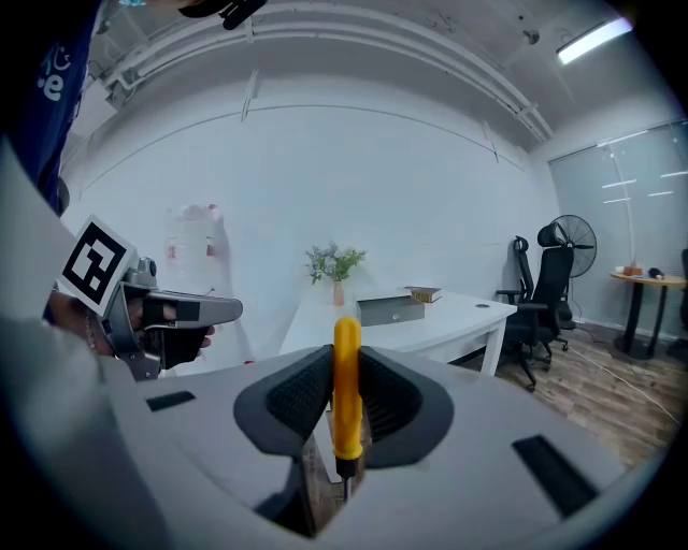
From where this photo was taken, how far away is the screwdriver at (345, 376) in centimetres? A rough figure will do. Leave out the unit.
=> 10
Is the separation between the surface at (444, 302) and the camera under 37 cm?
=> nope
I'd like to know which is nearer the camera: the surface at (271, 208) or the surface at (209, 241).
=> surface at (209, 241)
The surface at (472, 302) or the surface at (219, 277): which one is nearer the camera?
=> surface at (472, 302)
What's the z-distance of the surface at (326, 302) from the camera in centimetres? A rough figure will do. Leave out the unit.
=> 95
